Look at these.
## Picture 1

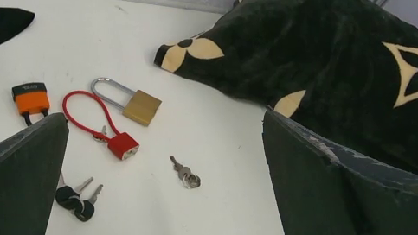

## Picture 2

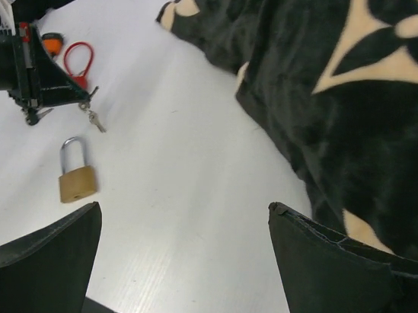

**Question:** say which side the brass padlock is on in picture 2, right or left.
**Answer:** left

